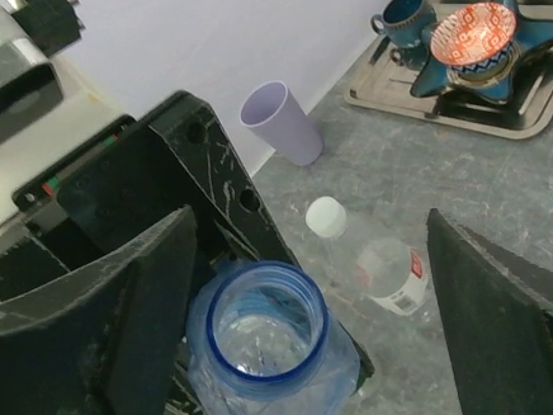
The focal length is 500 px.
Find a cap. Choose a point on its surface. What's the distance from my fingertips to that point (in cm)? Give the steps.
Where the fingertips would meet: pixel (312, 221), depth ≈ 14.9 cm
Cap: pixel (325, 217), depth ≈ 41.4 cm
Forward = object depth − fingertip depth = 41.4 − 14.9 = 26.5 cm
Right of the fingertips ≈ 0.8 cm
Down from the fingertips ≈ 3.4 cm
Distance = √(forward² + right² + down²) = √(26.5² + 0.8² + 3.4²) = 26.7 cm
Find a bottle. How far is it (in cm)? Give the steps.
Pixel: (376, 264)
Edge pixels: (354, 289), (387, 230)
Size in pixels = √((387 − 354)² + (289 − 230)²) = 68 px
Physical size ≈ 6.5 cm
Depth = focal length × physical size ÷ size in pixels = 500 × 6.5 ÷ 68 = 47.8 cm
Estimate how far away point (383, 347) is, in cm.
56.0
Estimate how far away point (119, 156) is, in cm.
17.7
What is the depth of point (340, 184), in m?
0.740
